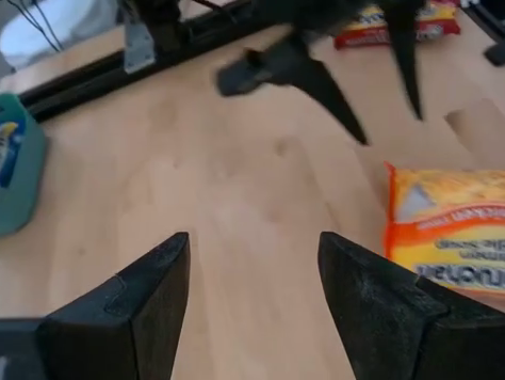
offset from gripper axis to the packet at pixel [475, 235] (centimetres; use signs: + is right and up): 17.3, -6.2
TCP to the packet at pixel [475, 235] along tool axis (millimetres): 132
